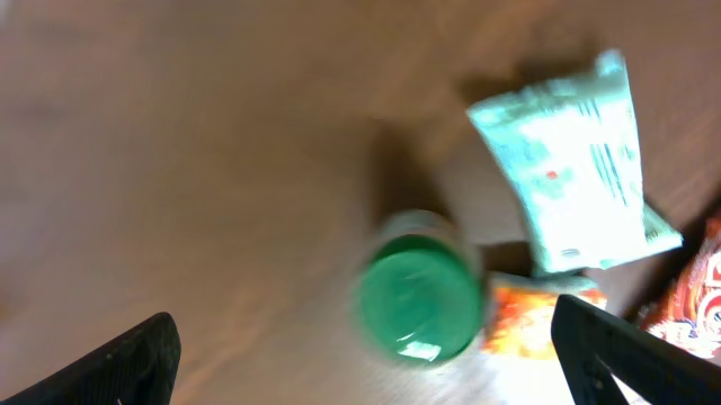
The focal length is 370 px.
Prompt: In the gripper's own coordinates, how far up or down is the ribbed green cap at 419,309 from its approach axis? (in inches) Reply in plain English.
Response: The TCP, moving up or down in the gripper frame to center on the ribbed green cap at 419,309, needs to go 2.3 inches down.

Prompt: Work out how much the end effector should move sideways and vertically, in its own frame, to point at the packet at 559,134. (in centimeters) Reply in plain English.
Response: The alignment correction needed for the packet at 559,134 in the gripper's own frame is 11.1 centimeters right and 2.1 centimeters up.

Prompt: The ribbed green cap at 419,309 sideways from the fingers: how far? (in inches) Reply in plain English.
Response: The horizontal offset in the image from the tool tip to the ribbed green cap at 419,309 is 1.3 inches right.

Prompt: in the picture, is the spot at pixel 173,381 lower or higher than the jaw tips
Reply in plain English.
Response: In the picture, the spot at pixel 173,381 appears lower than the jaw tips.

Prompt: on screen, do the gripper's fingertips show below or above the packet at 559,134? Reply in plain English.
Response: In the picture, the gripper's fingertips are below the packet at 559,134.

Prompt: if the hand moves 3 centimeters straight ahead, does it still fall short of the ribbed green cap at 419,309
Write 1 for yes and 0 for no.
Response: 1

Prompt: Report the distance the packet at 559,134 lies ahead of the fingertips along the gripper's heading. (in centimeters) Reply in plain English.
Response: The fingertips would come level with the packet at 559,134 after a forward move of 12.7 centimeters.

